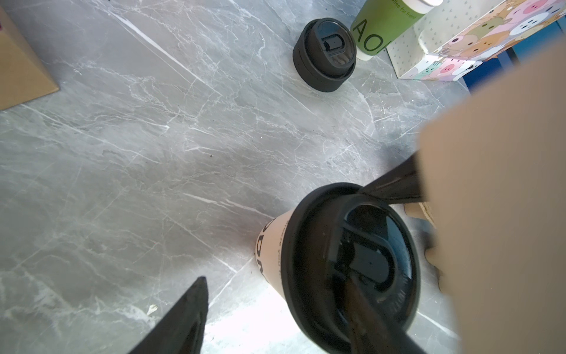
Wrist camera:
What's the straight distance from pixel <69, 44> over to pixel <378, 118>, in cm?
roughly 39 cm

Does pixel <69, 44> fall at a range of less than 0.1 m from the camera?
no

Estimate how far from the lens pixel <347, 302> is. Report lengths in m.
roughly 0.09 m

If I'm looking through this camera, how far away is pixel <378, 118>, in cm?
roughly 33 cm

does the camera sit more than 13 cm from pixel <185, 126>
yes

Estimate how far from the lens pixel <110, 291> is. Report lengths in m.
roughly 0.16 m

